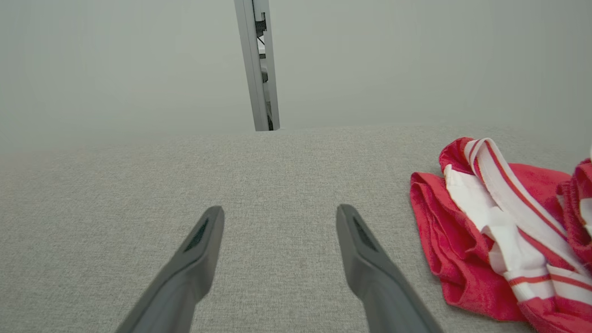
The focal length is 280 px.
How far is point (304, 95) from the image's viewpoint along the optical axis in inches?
26.10

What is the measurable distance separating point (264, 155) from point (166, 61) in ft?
1.39

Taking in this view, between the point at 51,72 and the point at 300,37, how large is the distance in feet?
1.91

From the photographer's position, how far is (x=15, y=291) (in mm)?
187

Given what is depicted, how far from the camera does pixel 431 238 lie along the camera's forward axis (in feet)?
0.68

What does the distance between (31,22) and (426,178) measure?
80.7 cm

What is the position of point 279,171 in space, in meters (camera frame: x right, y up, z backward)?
(-0.018, -0.005, -0.305)

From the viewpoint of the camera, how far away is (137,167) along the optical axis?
329 mm

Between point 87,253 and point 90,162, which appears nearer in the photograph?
point 87,253

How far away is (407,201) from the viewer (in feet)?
0.83

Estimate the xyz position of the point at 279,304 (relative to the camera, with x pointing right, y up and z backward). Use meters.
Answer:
(-0.011, -0.087, -0.176)

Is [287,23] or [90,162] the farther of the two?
[287,23]

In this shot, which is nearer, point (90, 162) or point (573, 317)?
point (573, 317)

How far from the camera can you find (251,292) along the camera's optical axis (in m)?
0.18

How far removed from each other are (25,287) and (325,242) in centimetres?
23.0

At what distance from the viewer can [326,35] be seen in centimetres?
59.0

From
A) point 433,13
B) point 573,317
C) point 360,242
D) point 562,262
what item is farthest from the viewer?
point 433,13

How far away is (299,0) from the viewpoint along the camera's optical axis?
55.5cm

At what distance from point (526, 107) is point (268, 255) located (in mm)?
737

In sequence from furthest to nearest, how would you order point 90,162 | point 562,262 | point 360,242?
point 90,162 > point 562,262 > point 360,242

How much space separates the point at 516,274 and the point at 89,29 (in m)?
0.78

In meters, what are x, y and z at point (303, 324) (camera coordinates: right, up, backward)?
(0.004, -0.093, -0.166)

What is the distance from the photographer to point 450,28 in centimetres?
57.6
